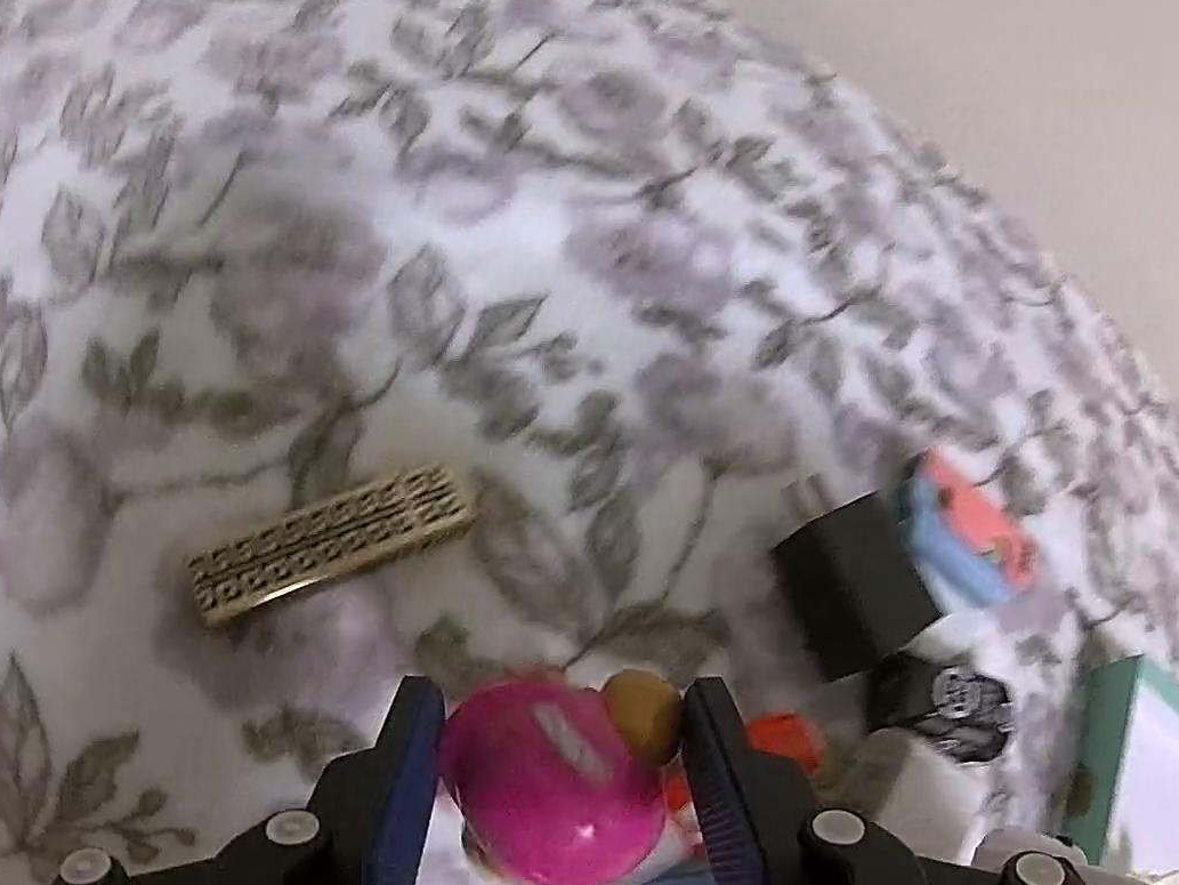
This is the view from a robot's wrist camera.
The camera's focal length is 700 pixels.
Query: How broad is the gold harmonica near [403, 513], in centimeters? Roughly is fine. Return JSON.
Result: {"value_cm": 2}
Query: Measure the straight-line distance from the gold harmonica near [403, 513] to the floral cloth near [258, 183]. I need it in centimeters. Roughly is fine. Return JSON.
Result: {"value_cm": 15}
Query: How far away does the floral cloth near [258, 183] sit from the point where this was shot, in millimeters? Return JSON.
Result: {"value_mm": 234}
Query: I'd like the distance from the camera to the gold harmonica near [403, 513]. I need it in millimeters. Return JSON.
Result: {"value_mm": 191}
